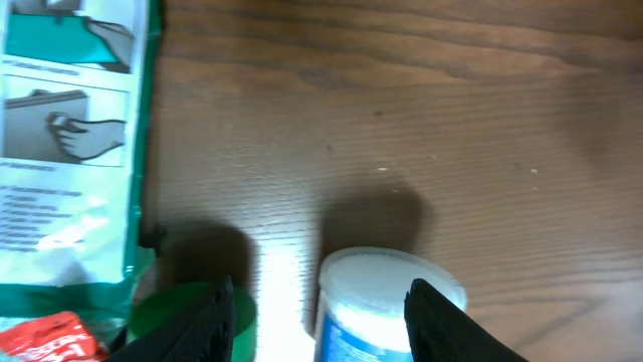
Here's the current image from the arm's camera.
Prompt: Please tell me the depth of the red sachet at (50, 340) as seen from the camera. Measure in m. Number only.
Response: 0.156

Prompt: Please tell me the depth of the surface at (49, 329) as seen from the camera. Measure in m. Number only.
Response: 0.154

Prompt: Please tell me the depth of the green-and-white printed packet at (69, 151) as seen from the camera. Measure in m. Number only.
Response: 0.158

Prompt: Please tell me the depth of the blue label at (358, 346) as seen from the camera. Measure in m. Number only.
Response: 0.157

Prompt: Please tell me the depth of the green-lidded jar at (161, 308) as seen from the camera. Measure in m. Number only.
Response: 0.176

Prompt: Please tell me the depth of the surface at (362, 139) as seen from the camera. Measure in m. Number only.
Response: 0.207

